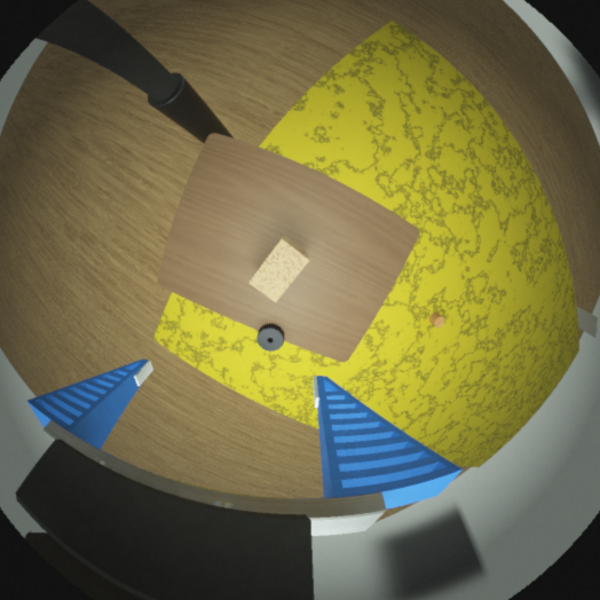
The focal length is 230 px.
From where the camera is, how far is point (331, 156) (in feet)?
1.157

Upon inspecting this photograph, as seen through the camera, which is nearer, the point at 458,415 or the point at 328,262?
the point at 328,262

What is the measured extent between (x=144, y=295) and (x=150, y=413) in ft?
4.006

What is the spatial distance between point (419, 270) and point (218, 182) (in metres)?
0.432

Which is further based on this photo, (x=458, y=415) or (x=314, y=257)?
(x=458, y=415)

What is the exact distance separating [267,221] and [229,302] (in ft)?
0.575

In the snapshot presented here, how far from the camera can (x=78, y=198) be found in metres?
0.986

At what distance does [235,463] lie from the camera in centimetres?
188.5

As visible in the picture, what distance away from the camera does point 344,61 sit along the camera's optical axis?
0.897ft

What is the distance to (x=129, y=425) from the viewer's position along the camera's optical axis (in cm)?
174.1

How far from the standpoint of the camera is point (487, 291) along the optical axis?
45.0 centimetres

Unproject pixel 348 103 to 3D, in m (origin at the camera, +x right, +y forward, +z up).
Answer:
(0.091, 0.313, 0.368)

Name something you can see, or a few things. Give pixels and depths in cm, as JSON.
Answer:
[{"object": "gear", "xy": [270, 341], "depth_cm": 45.3}, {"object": "box", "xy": [279, 268], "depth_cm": 34.0}, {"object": "cylinder", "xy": [436, 320], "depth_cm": 44.3}]

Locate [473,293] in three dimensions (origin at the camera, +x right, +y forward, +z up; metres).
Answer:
(0.425, 0.451, 0.013)

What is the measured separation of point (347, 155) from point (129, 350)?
1866 mm

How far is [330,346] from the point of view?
48.3 centimetres

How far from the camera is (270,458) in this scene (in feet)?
6.036
